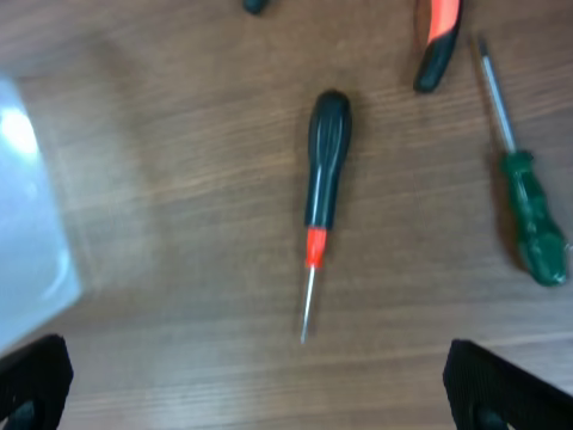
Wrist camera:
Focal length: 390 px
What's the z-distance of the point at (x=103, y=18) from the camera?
0.24 m
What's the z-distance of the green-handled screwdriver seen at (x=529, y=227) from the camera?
0.21 m
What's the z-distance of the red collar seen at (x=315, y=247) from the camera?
0.23 m
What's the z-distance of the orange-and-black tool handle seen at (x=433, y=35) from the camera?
0.20 m
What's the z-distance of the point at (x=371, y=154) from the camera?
0.23 m
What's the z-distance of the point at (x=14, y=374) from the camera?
0.07 m
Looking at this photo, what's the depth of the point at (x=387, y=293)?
0.24 m
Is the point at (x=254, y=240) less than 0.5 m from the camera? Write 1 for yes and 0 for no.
1
